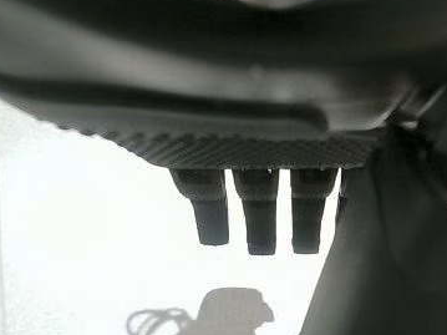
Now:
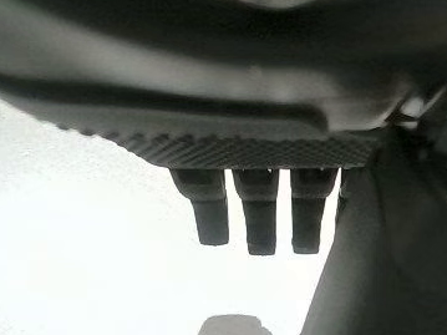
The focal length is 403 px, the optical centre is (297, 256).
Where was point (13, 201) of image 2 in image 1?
[34, 165]
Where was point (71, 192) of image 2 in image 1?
[91, 159]
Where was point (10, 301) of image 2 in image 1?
[30, 265]
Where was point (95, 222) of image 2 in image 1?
[114, 191]
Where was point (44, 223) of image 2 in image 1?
[64, 189]
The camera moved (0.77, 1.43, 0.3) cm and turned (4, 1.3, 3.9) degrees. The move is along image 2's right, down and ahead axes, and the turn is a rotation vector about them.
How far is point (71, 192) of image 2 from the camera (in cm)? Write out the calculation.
In image 1: (91, 159)
Lens distortion: small
Corrected for the turn = (91, 159) rotated by (-4, -1.3, -3.9) degrees = (77, 202)
Shift in y = 202 − 192 = 10 px
Pixels from centre = 202 − 256 = -54 px
Depth = (focal length × move down − pixels from centre × move ahead) / shift = (403 × 1.43 − (-54) × 0.3) / 10 = (576.29 − (-16.2)) / 10 = 592.49 / 10 = 59.2 cm
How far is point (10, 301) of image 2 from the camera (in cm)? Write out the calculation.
In image 1: (30, 265)
Lens distortion: small
Corrected for the turn = (30, 265) rotated by (-4, -1.3, -3.9) degrees = (17, 312)
Shift in y = 312 − 301 = 11 px
Pixels from centre = 312 − 256 = 56 px
Depth = (focal length × move down − pixels from centre × move ahead) / shift = (403 × 1.43 − 56 × 0.3) / 11 = (576.29 − 16.8) / 11 = 559.49 / 11 = 50.9 cm
